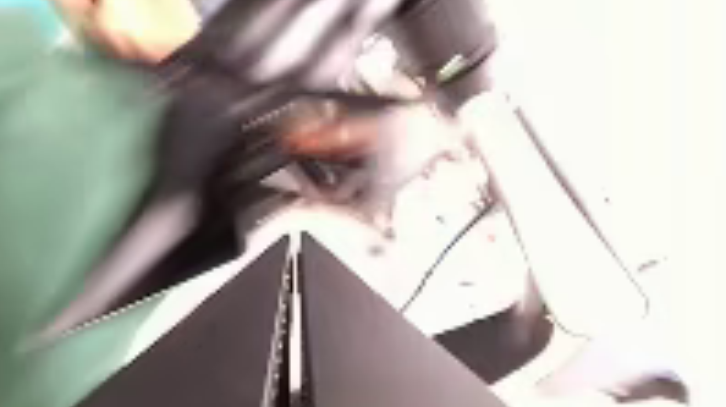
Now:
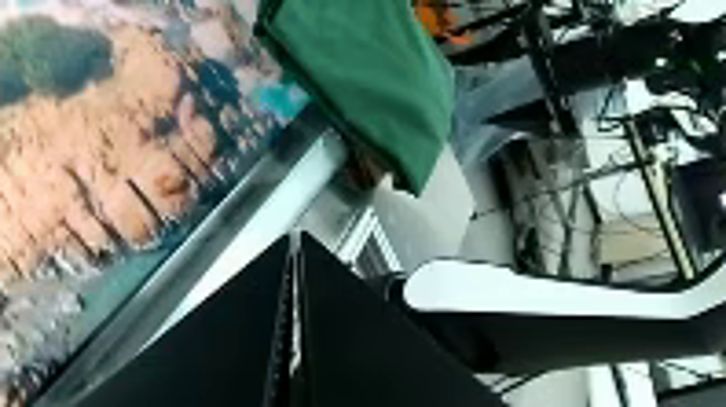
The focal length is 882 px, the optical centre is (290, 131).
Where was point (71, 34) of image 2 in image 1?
out of view
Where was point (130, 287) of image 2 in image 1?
out of view
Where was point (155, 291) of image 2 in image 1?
out of view
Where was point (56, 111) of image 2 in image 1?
out of view
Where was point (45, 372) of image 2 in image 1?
out of view
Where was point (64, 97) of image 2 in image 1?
out of view
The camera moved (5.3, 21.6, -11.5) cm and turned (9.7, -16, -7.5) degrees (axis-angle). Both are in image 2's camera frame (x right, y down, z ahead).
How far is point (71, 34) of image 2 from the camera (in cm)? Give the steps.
Match in image 1: out of view, so can't triangulate
Depth by eye ~ 64.0 cm
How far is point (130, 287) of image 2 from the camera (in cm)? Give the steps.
Match in image 1: out of view, so can't triangulate
Depth by eye ~ 61.8 cm
